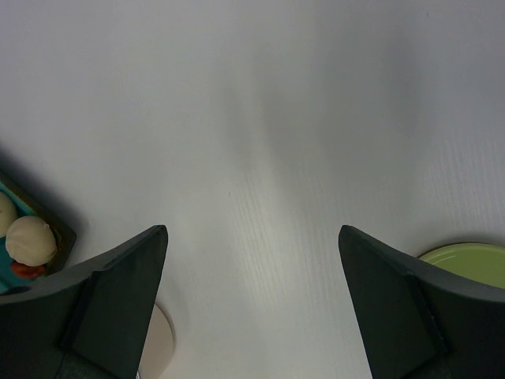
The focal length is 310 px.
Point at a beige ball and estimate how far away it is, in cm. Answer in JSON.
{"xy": [30, 242], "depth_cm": 33.2}
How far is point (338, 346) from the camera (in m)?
0.29
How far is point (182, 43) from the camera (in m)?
0.28
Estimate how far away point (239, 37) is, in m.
0.26
